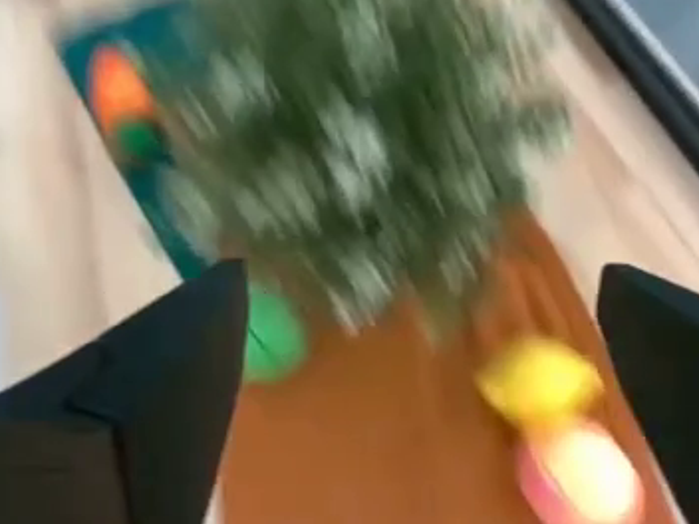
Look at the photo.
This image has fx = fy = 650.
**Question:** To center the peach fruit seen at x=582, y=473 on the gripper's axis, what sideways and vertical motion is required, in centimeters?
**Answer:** 9.6 cm to the right; 17.7 cm down

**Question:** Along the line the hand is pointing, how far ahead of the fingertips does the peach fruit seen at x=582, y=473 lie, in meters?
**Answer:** 0.136 m

